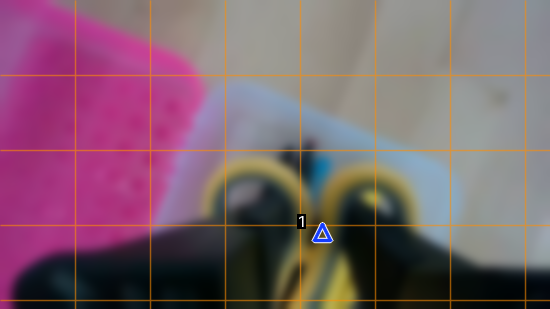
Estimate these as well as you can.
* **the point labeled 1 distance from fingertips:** 1.4 cm
